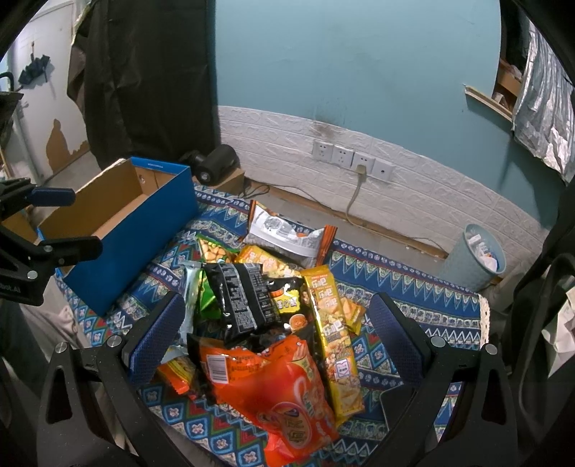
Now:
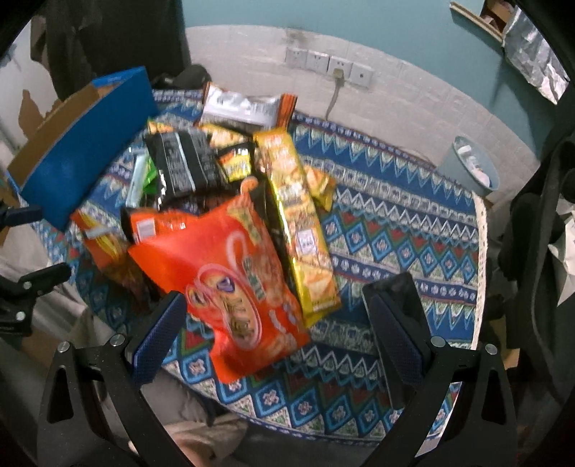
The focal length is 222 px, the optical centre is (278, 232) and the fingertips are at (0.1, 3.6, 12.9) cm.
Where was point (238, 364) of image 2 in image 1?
[288, 457]
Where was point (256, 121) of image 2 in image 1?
[301, 252]
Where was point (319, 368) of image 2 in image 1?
[344, 454]
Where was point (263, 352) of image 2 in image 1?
[309, 449]
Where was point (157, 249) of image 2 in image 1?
[237, 387]
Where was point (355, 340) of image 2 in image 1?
[372, 432]
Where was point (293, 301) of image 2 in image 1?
[330, 411]
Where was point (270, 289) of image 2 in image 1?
[317, 408]
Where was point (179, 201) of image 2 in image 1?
[242, 337]
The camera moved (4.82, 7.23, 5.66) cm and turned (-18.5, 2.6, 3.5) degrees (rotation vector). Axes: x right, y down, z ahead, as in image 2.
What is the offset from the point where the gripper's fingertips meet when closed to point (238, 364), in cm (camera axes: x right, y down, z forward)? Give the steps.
Same point in image 1: (288, 457)
Lens distortion: too large to triangulate
Estimated depth ~ 15.7 cm
Right of the camera ~ -3.3 cm
Down from the camera ~ 10.8 cm
Offset = (right, down, depth) - fingertips = (-3.3, 10.8, 15.7) - (0.1, 3.6, 12.9) = (-3.4, 7.2, 2.8) cm
Is that point where the fingertips would close? no
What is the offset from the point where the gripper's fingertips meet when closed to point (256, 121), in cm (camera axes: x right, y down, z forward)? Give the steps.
Same point in image 1: (301, 252)
Lens distortion: too large to triangulate
Estimated depth ~ 27.3 cm
Right of the camera ~ -2.9 cm
Down from the camera ~ -15.1 cm
Offset = (right, down, depth) - fingertips = (-2.9, -15.1, 27.3) - (0.1, 3.6, 12.9) = (-3.0, -18.7, 14.4) cm
Is that point where the fingertips would close? no
